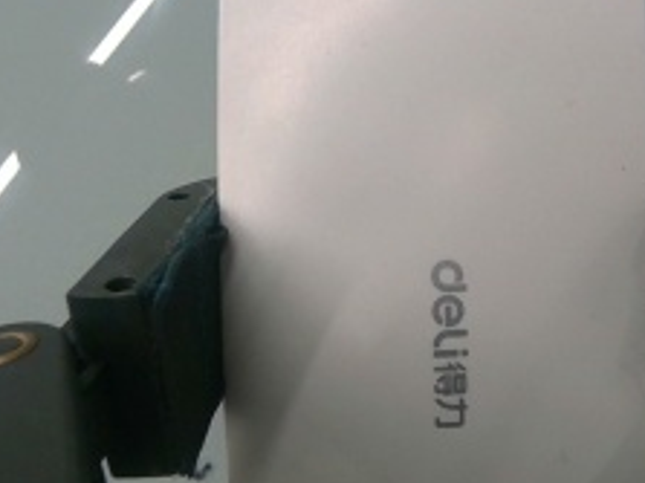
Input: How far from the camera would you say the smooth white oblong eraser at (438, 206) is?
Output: ~8.9 centimeters
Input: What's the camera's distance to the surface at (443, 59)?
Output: ~9.0 centimeters
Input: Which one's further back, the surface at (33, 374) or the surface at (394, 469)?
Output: The surface at (394, 469)
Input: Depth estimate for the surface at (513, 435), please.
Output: ~8.6 centimeters
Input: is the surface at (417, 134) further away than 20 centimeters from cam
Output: No
